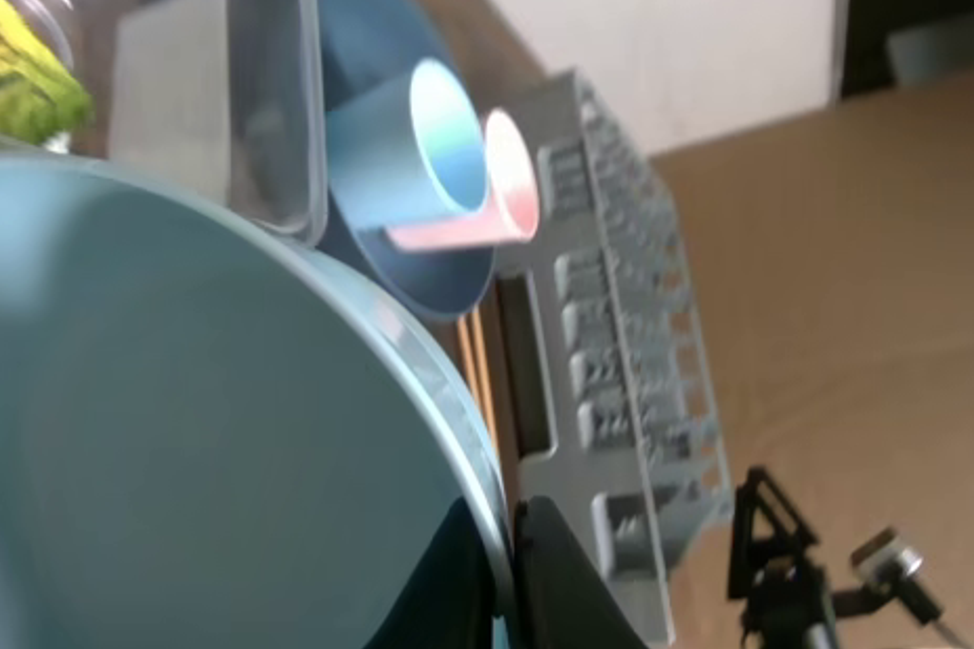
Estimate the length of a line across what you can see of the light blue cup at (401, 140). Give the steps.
Real size ≈ 6.6 cm
Edge pixels: (390, 81), (418, 221)
Size in pixels = √((418 − 390)² + (221 − 81)²) = 143 px
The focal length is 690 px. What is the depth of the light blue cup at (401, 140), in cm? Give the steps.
Distance from the camera = focal length × real size / size in pixels = 690 × 6.6 / 143 = 31.8 cm
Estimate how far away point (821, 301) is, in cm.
105.2
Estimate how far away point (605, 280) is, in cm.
54.5
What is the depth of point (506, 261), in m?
0.573
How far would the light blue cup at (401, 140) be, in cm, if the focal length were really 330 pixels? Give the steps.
Distance from the camera = focal length × real size / size in pixels = 330 × 6.6 / 143 = 15.2 cm
